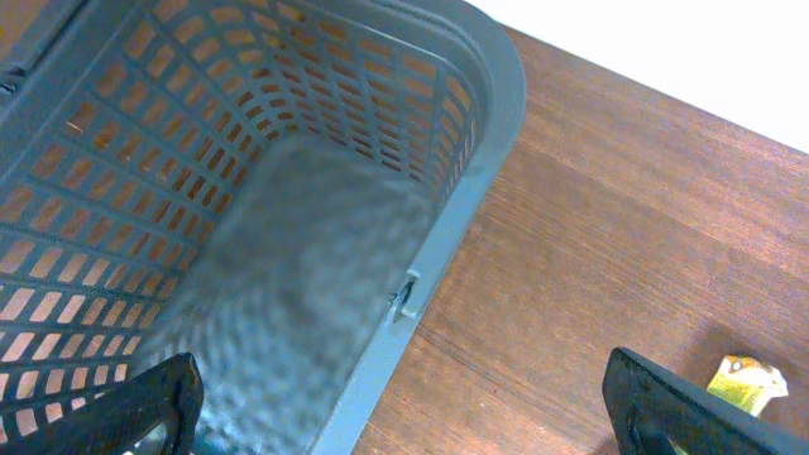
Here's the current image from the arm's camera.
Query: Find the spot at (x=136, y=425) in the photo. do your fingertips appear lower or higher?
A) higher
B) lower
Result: A
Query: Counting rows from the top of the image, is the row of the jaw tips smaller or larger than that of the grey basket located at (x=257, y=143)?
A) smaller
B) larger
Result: B
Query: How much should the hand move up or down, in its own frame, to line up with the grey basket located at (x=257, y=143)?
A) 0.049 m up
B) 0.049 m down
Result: B
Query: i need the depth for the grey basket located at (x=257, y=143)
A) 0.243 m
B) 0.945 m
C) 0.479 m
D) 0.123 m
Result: C
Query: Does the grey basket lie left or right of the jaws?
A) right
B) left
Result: B
